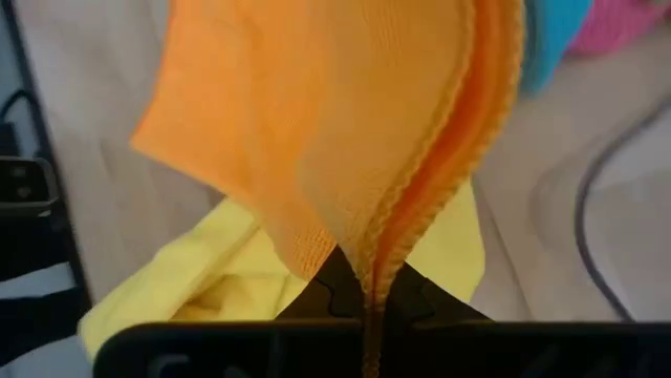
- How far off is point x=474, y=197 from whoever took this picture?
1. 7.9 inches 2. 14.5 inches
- 1. 7.9 inches
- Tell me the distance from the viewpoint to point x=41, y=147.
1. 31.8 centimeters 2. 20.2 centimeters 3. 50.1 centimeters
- 1. 31.8 centimeters
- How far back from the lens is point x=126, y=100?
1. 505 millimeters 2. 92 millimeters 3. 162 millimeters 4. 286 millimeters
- 4. 286 millimeters
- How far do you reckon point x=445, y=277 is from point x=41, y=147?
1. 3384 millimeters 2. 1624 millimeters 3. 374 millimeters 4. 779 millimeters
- 3. 374 millimeters
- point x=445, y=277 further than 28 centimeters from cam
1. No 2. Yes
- 1. No
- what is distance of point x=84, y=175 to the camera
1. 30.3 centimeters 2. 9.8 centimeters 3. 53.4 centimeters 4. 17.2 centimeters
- 1. 30.3 centimeters
